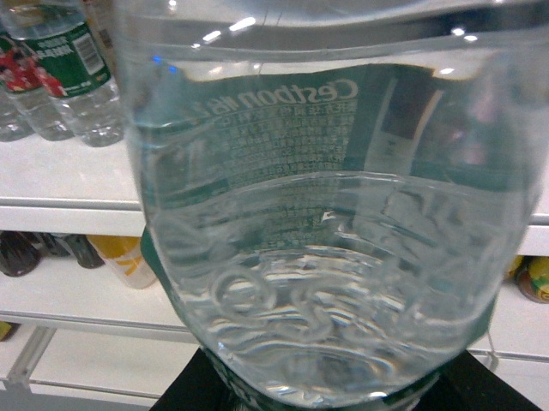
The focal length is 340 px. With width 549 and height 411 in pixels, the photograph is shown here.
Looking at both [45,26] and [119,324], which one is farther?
[119,324]

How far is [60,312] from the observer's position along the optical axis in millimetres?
582

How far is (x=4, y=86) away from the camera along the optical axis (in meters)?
0.340

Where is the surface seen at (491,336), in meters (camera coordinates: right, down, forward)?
(0.307, 0.180, 0.495)

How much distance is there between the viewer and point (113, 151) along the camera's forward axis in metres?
0.374

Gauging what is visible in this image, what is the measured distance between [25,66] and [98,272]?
40.4 centimetres

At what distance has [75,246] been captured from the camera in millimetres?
583

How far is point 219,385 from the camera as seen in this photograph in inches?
2.79

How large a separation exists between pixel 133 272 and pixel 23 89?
30.5cm

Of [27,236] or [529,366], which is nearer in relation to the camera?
[529,366]

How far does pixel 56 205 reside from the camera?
0.334 meters

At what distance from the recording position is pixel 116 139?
14.88 inches

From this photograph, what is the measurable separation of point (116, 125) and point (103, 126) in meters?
0.013

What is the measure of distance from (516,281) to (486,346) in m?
0.117

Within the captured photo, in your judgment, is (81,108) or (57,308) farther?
(57,308)

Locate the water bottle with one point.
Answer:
(326,223)

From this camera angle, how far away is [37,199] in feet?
1.099

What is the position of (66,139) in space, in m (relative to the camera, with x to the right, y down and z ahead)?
(-0.254, -0.087, 0.402)
